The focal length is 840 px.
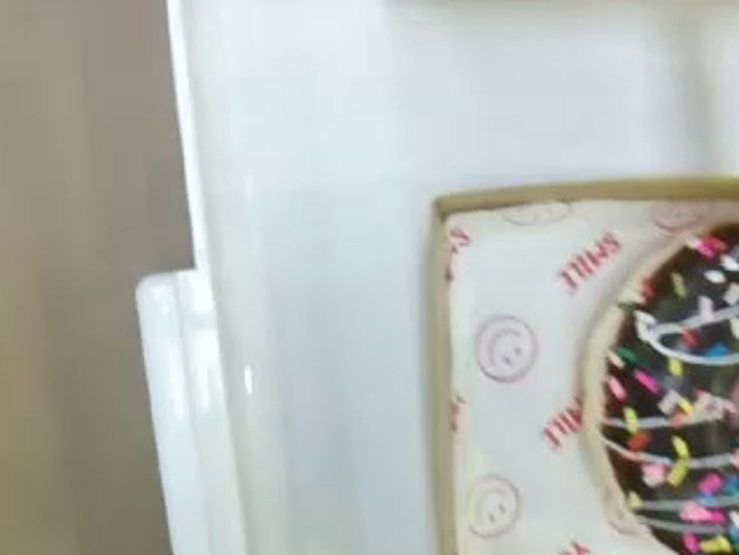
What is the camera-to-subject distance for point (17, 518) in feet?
0.741

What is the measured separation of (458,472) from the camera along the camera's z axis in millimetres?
229

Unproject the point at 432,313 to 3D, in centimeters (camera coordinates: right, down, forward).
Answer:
(1.7, 0.9, 22.7)

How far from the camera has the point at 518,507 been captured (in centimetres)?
23.2

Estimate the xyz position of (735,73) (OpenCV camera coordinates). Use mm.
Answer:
(111, -64, 237)

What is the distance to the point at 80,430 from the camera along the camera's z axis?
228 mm

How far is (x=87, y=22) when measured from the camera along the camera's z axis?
0.747 ft

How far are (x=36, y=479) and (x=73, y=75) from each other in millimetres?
117

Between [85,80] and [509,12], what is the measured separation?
0.120 metres

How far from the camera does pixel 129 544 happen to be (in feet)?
0.752

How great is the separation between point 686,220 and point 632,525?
0.090 m

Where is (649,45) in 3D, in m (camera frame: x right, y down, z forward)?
(0.082, -0.069, 0.233)

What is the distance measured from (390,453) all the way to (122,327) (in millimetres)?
82

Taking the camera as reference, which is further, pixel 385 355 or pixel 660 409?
pixel 385 355

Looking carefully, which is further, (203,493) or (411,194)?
(411,194)

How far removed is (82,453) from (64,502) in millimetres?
16

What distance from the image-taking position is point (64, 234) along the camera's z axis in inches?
8.95

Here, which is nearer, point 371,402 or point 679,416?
point 679,416

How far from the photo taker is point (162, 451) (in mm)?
205

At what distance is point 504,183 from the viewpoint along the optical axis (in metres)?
0.231

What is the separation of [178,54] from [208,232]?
0.046 metres
